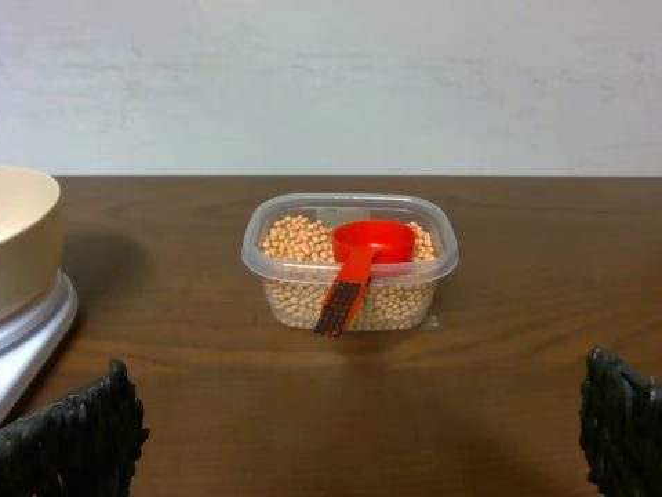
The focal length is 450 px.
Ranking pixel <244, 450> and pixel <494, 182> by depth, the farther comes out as pixel <494, 182>.
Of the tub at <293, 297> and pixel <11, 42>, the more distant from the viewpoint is pixel <11, 42>.
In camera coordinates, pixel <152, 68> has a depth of 53.7 centimeters.
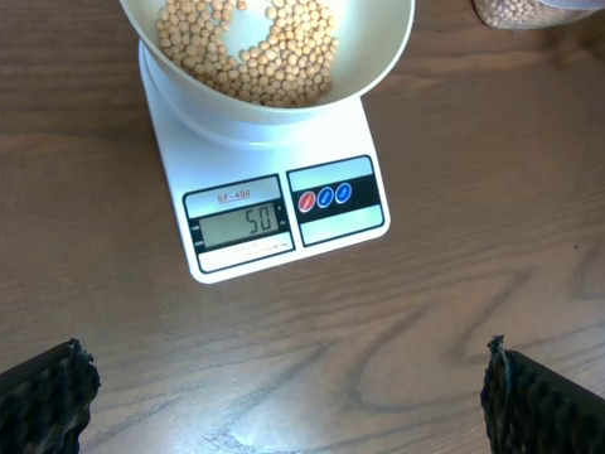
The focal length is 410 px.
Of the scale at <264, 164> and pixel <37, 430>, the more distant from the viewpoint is the scale at <264, 164>.
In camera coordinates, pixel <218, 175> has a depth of 27.3 centimeters.
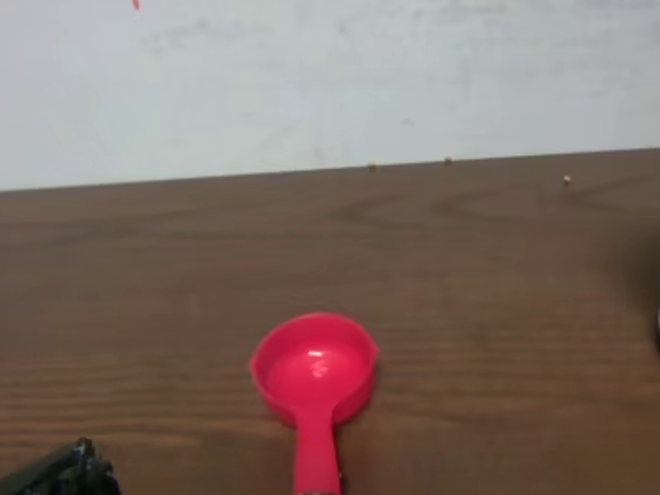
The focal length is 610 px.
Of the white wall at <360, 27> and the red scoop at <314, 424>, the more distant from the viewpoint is the white wall.
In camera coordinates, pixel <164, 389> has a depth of 36.2 centimeters.
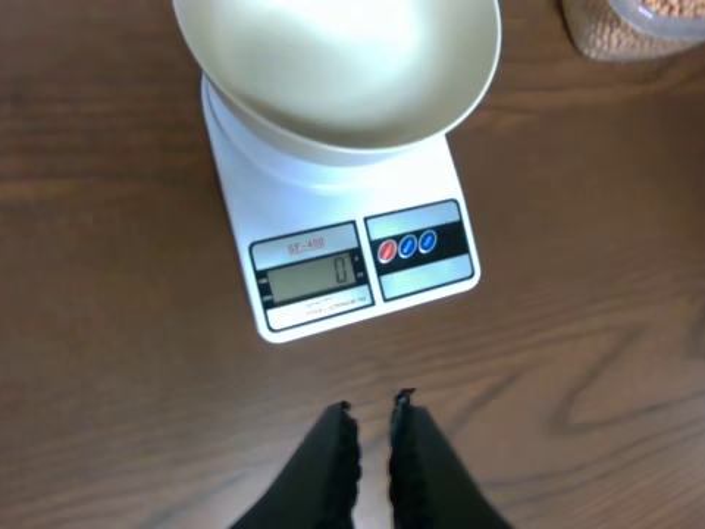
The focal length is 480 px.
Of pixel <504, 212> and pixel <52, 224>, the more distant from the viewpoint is pixel <504, 212>.
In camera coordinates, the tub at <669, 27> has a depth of 32.5 centimeters.
